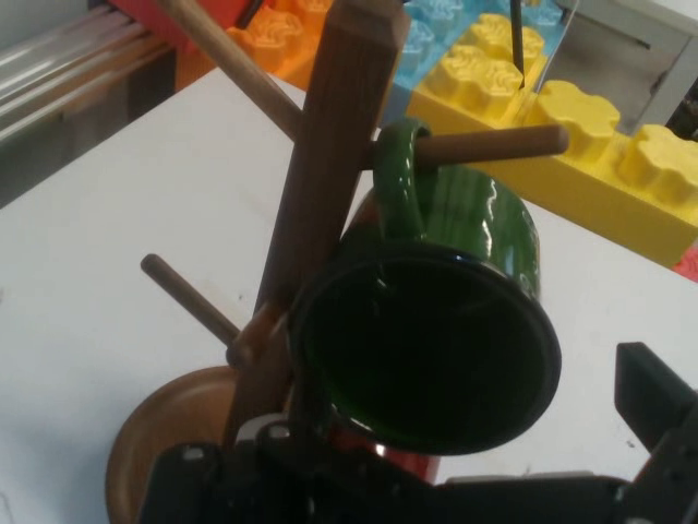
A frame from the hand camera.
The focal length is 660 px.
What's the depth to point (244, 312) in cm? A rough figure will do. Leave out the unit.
49
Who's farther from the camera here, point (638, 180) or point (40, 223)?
point (638, 180)
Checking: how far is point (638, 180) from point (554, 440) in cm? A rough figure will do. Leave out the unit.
52
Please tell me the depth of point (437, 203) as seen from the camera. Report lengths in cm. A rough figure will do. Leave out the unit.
19
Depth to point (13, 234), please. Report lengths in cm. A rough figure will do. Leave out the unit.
49
